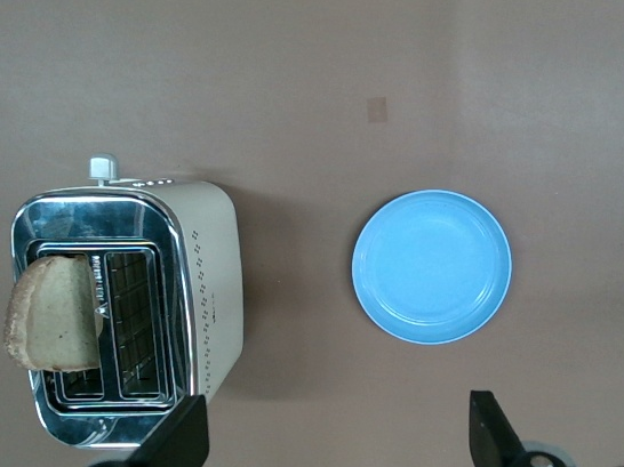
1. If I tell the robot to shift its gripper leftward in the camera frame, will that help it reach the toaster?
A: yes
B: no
A
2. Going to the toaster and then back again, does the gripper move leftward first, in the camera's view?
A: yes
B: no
A
